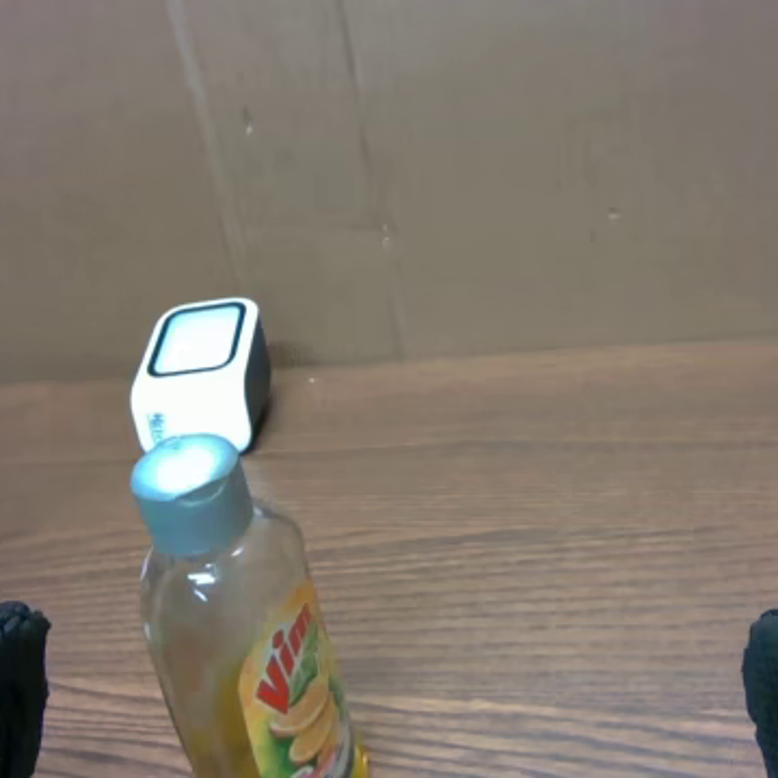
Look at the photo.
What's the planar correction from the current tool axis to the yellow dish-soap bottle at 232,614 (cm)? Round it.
left: 5 cm and down: 8 cm
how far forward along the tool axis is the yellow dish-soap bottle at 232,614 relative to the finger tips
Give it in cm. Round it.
9 cm
